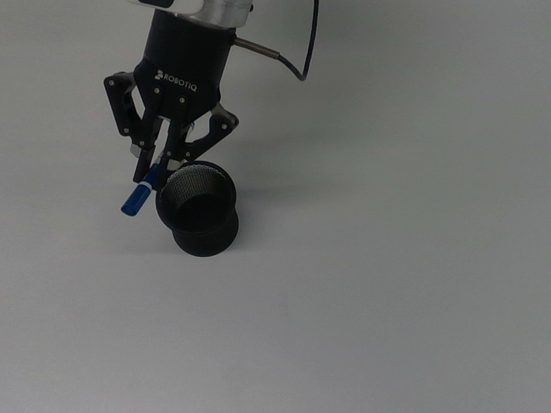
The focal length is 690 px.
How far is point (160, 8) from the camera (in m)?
0.621
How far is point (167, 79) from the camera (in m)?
0.640
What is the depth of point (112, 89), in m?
0.650
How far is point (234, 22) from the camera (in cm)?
60.4
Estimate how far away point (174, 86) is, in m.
0.641
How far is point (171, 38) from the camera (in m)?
0.602
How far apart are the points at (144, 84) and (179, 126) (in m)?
0.051
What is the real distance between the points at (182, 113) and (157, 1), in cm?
11.6
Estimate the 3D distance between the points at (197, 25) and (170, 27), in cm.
4.5
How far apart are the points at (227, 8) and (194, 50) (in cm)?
4.8
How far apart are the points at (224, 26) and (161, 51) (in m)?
0.060
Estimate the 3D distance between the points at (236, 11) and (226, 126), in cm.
10.9
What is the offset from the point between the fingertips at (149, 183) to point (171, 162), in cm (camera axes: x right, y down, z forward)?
2.6, -2.1, -1.8
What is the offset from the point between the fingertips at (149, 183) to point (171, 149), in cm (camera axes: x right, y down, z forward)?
2.8, -3.4, -2.8
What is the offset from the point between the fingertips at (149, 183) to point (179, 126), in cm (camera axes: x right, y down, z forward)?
3.8, -5.6, -4.1
